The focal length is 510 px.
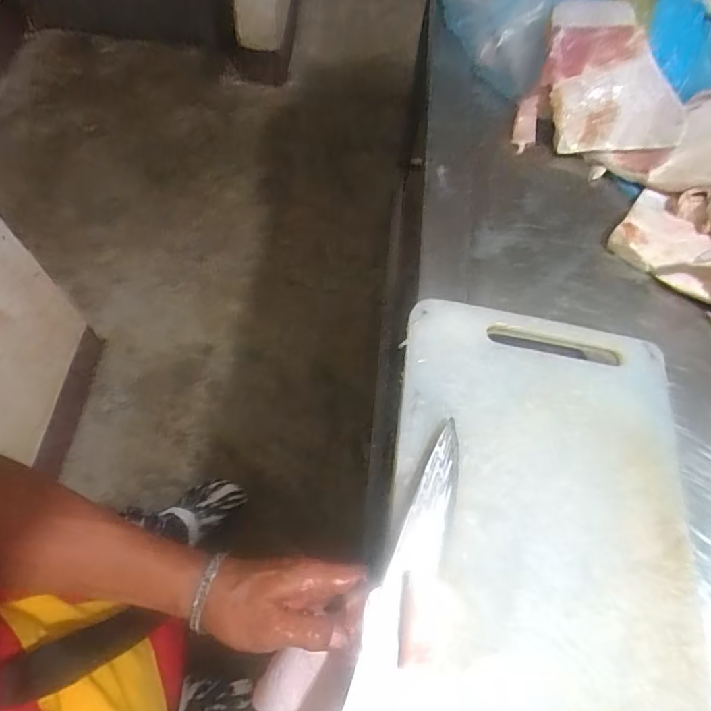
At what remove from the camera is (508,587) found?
1.205ft

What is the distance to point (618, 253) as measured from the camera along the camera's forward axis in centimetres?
54.4

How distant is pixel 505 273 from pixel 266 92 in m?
1.532

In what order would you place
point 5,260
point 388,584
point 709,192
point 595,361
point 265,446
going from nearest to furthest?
1. point 388,584
2. point 595,361
3. point 709,192
4. point 5,260
5. point 265,446

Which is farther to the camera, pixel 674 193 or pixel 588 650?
pixel 674 193

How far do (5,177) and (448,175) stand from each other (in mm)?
1386

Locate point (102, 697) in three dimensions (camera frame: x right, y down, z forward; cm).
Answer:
(-19.5, 26.4, 37.5)

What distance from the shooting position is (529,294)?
1.735 feet

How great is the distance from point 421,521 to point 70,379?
1.167 meters

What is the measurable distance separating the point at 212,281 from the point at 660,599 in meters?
1.420

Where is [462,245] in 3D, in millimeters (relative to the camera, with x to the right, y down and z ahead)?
(108, -110, 532)

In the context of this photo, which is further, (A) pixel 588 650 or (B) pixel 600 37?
(B) pixel 600 37

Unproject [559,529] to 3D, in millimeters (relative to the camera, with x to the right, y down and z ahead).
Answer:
(155, 133, 392)

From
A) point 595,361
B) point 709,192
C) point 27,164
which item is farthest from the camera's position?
point 27,164

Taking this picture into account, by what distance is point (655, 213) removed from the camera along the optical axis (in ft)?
1.871

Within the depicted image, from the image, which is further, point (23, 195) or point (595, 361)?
point (23, 195)

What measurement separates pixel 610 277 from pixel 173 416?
3.417ft

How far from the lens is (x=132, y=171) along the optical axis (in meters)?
1.472

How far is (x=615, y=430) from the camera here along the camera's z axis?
1.436 feet

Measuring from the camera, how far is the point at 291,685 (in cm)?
36.4

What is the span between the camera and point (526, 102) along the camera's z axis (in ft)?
2.001

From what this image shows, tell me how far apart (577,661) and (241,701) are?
0.843 metres

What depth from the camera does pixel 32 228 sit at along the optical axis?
1.446m
